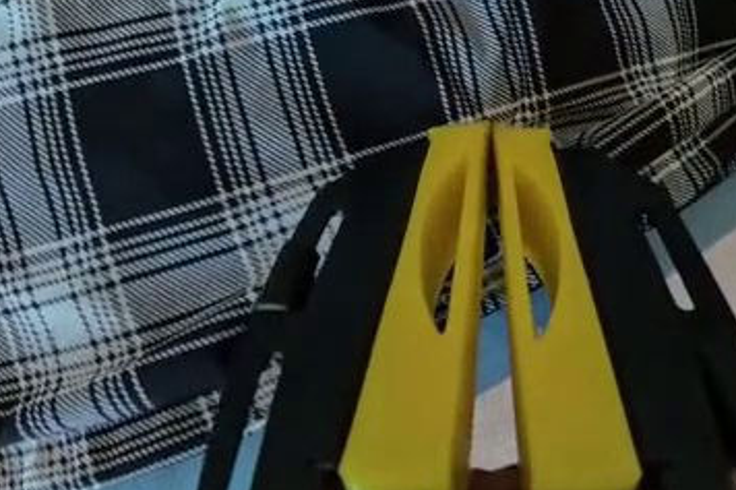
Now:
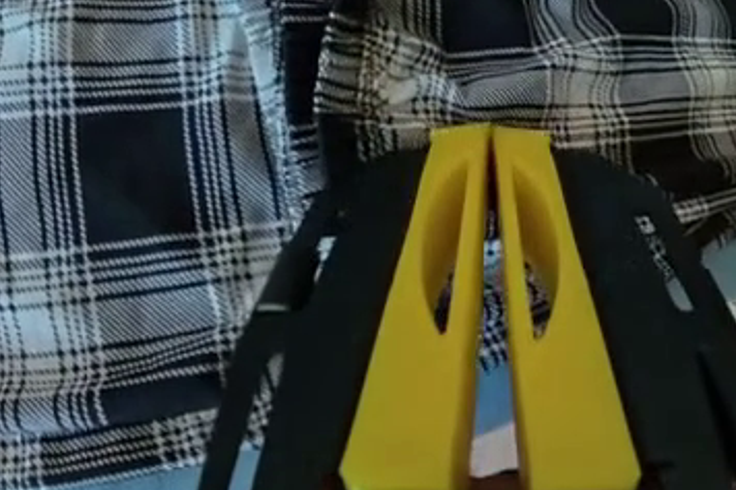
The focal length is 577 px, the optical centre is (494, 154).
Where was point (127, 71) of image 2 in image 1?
[116, 34]
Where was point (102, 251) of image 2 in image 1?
[120, 230]
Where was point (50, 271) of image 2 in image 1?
[69, 261]
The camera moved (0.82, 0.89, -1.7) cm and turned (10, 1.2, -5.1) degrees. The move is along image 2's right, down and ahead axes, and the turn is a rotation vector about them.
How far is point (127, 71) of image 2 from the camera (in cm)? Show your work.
In image 1: (116, 34)
Lens distortion: too large to triangulate
Depth by eye ≈ 21.2 cm
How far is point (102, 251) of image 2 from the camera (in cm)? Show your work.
In image 1: (120, 230)
Lens distortion: too large to triangulate
Depth by eye ≈ 19.5 cm
